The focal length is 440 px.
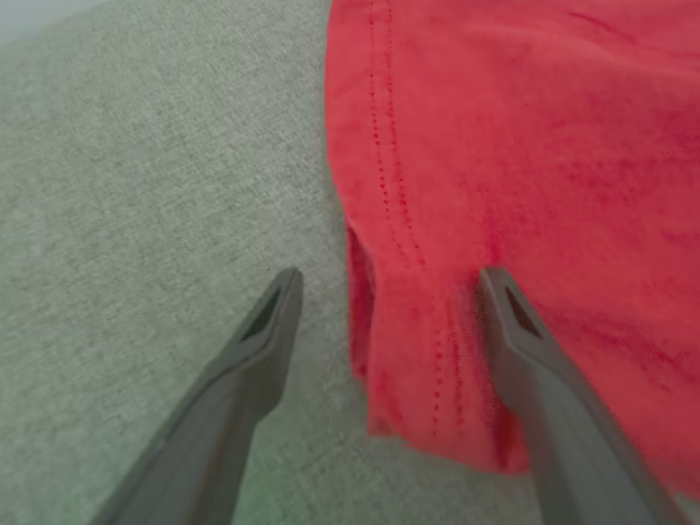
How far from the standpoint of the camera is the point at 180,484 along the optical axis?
59mm

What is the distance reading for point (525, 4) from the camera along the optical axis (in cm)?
16.1

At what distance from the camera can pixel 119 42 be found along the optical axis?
158mm

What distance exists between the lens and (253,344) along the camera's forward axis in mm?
82

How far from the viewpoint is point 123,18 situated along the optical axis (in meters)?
0.17

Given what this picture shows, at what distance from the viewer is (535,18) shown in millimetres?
160

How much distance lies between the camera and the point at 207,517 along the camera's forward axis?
62mm

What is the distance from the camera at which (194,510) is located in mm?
58

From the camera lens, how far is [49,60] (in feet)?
0.52
